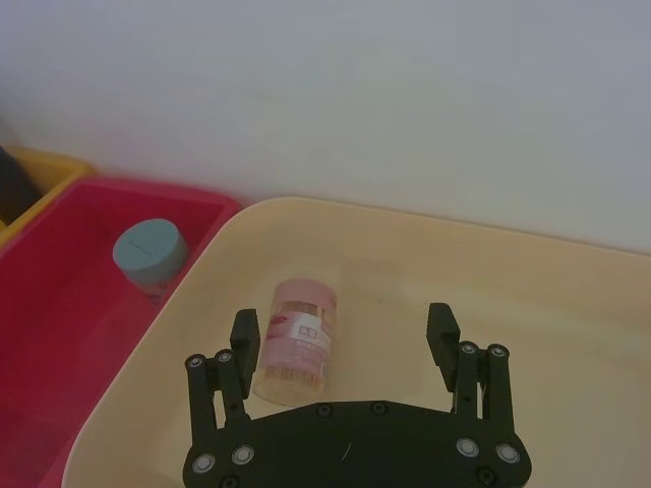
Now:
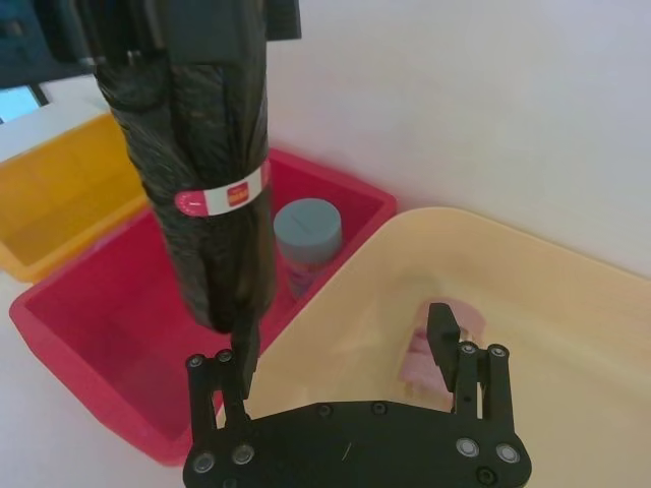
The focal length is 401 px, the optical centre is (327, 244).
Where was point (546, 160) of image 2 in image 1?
[342, 135]
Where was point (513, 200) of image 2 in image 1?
[333, 177]
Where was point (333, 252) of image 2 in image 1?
[179, 266]
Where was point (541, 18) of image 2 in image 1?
[285, 15]
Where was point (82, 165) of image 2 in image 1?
out of view
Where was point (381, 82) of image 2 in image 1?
[186, 94]
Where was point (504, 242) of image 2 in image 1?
[335, 216]
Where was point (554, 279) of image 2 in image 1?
[385, 237]
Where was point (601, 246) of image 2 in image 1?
[410, 199]
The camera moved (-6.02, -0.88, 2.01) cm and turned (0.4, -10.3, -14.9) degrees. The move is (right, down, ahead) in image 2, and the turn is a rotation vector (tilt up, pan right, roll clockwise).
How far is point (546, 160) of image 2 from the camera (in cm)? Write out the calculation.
Match in image 1: (342, 135)
Lens distortion: small
Corrected for the turn = (342, 135) rotated by (-0.4, 10.3, 14.9) degrees = (443, 152)
Disparity in x = 443 - 546 = -103 px
Pixels from centre = 443 - 327 = 116 px
Depth = (focal length · move right - pixels from centre · move ahead) / disparity = (401 · (-6.02) - 116 · 2.01) / (-103) = (-2414.02 - 233.16) / (-103) = -2647.18 / (-103) = 25.7 cm
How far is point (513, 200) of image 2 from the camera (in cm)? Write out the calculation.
Match in image 1: (333, 177)
Lens distortion: small
Corrected for the turn = (333, 177) rotated by (-0.4, 10.3, 14.9) degrees = (422, 192)
Disparity in x = 422 - 513 = -91 px
Pixels from centre = 422 - 327 = 95 px
Depth = (focal length · move right - pixels from centre · move ahead) / disparity = (401 · (-6.02) - 95 · 2.01) / (-91) = (-2414.02 - 190.95) / (-91) = -2604.97 / (-91) = 28.6 cm
